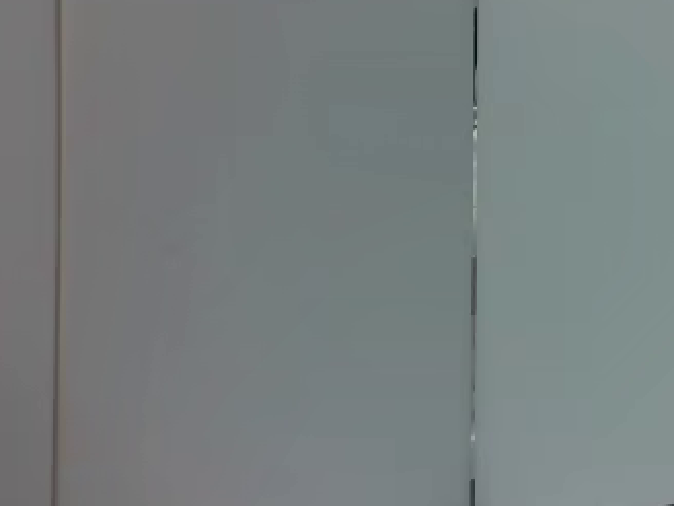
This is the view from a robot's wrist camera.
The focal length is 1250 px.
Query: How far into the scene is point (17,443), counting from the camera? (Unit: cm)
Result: 60.5 centimeters, roughly.
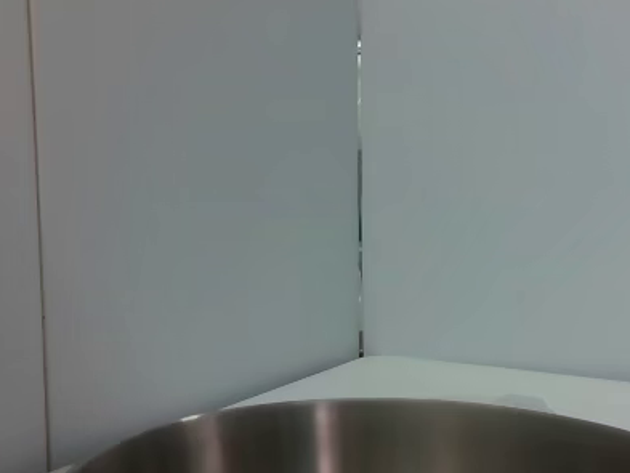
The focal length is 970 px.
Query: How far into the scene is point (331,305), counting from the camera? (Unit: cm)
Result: 88.6 centimeters, roughly.
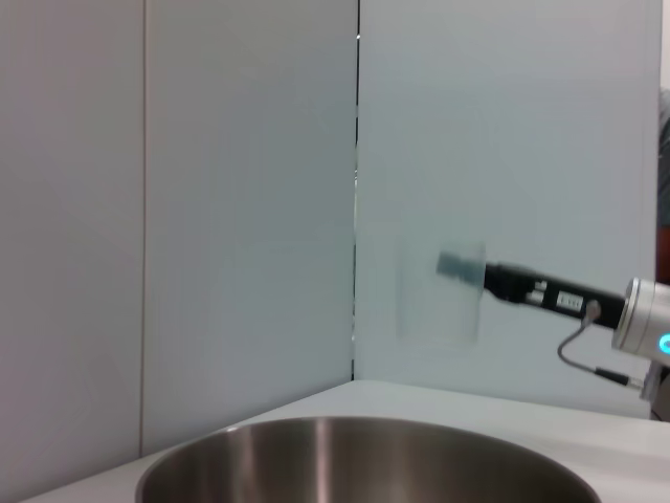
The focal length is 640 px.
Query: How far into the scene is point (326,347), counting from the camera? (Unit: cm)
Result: 87.4 centimeters, roughly.
